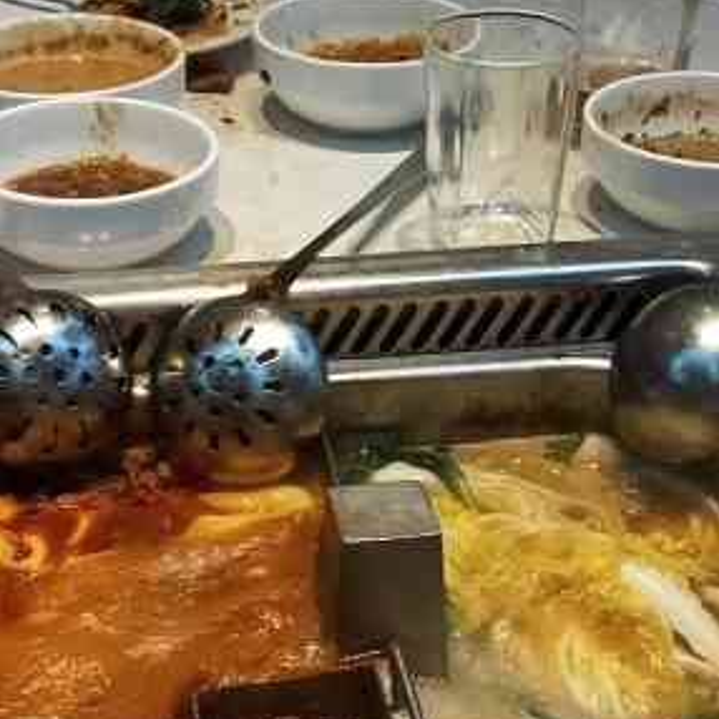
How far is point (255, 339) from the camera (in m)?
0.77
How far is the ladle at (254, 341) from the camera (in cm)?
80.5
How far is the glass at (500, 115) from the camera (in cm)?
78.4
